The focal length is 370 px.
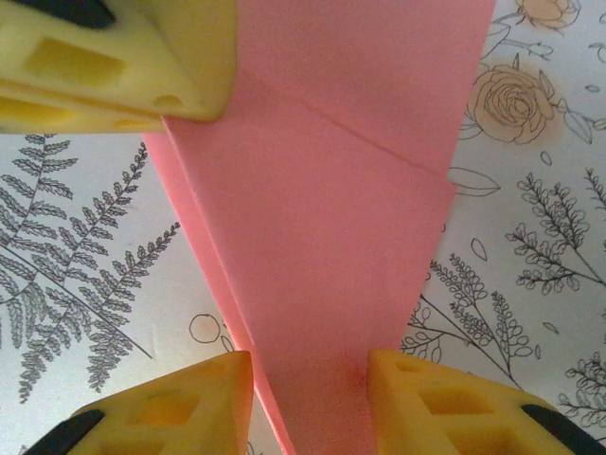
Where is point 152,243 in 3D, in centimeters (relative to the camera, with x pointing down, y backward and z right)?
(0.5, -10.6, -4.4)

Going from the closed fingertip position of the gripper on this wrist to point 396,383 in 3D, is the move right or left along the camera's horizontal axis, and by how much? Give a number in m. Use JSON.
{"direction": "right", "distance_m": 0.016}

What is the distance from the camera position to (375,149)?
0.344 ft

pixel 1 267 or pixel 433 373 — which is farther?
pixel 1 267

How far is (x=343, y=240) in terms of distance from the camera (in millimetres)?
98

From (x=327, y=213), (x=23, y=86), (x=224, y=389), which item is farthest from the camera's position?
(x=327, y=213)

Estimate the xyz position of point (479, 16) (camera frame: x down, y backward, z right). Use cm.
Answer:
(-7.0, -12.1, 5.8)

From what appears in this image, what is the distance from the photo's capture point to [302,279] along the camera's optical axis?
0.095 meters

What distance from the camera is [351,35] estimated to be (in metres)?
0.110

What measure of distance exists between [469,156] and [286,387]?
8.5cm

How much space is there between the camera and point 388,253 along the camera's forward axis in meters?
0.102

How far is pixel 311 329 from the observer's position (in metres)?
0.096

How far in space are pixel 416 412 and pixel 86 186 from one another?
0.105 meters

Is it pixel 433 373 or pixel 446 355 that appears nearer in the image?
pixel 433 373

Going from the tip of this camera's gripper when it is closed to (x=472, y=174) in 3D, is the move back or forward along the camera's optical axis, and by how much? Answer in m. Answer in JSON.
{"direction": "forward", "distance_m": 0.019}

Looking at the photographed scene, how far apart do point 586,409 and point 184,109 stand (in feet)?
0.413

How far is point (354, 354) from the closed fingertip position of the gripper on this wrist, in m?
0.013

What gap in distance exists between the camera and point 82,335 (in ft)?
0.331

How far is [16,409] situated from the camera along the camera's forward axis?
0.319 ft

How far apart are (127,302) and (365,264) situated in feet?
0.219

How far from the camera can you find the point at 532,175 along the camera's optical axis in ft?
0.369

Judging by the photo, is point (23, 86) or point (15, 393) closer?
point (23, 86)

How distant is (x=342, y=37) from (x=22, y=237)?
11.0 cm

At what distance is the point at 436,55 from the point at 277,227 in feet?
0.248

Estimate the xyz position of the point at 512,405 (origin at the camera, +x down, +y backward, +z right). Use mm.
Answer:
(31, -63, 36)

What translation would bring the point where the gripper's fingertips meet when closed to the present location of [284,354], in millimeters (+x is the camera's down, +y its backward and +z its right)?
(-3, -1, -7)

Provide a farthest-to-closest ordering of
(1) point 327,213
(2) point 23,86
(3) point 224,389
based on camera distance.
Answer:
(1) point 327,213 > (3) point 224,389 > (2) point 23,86
